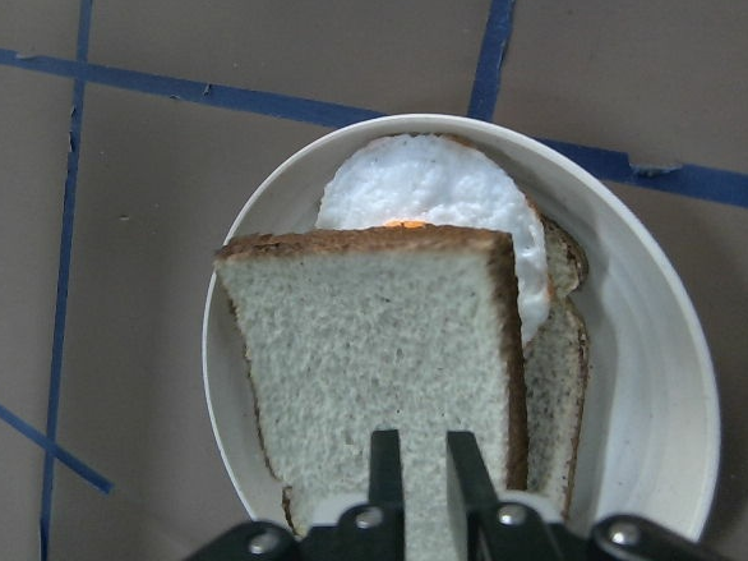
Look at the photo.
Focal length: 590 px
Along the line the hand is pointing, how far ahead of the fingertips does the plate @ (x=650, y=430) lie in cm? Reply in plain English.
Answer:
That'd be 3.6 cm.
In your own frame, how far and which ways do you need to move to touch the bread @ (x=381, y=327) in cm? Reply in plain English.
Answer:
Move the gripper 1.0 cm to the left, 3.0 cm up and 3.8 cm forward.
Say whether the arm needs to shift left or right to align with the plate @ (x=650, y=430). Reply in plain English.
Answer:
Right.
